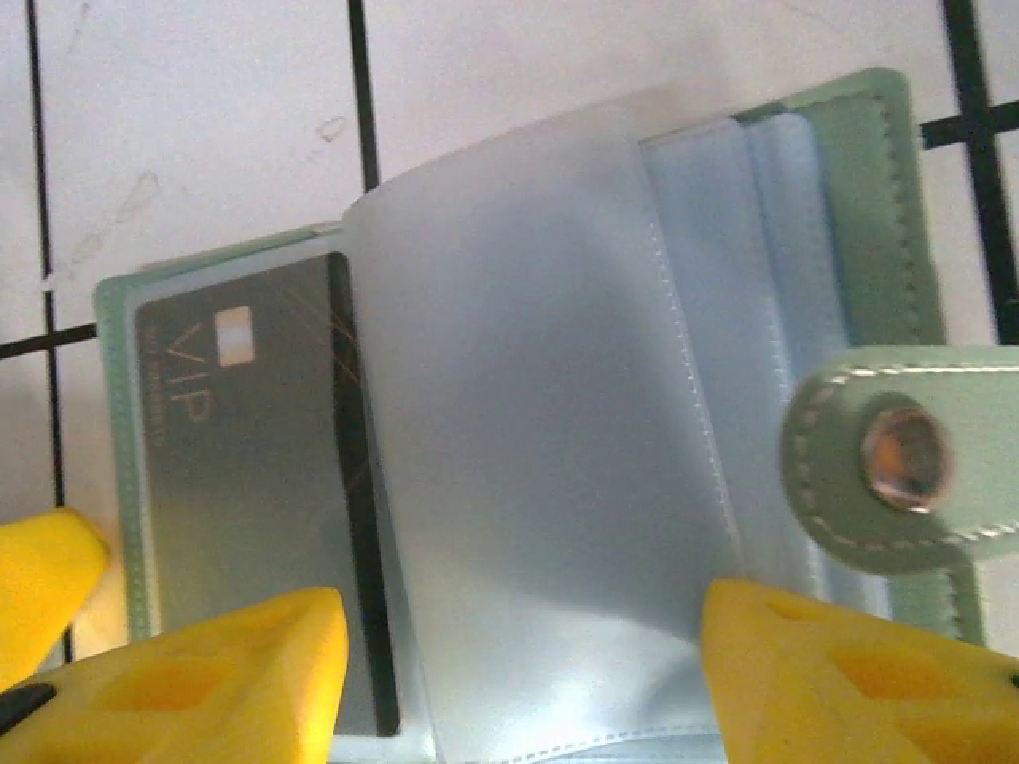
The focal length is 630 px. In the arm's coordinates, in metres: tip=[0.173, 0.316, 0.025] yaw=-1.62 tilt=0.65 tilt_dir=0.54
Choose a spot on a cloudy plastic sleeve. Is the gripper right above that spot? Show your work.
Cloudy plastic sleeve: at (526, 430)
Spot straight below the gripper: (529, 616)
Offset right in the image ≈ 0.002 m
Offset up in the image ≈ 0.028 m
Image right, in the arm's axes = (cos(yaw), sin(yaw)) = (cos(-1.62), sin(-1.62)) = (-0.049, -0.999)
Image up, in the arm's axes = (-sin(yaw), cos(yaw)) = (0.999, -0.049)
Move = offset right · image right + offset up · image up = 0.002 · (-0.049, -0.999) + 0.028 · (0.999, -0.049) = (0.028, -0.003) m
Target = tip + move = (0.173, 0.316) + (0.028, -0.003) = (0.201, 0.313) m
Length of the move = √(0.028² + (-0.003)²) = 0.028 m
Lined up (within 0.02 m)? 0.028 ≥ 0.02, so no
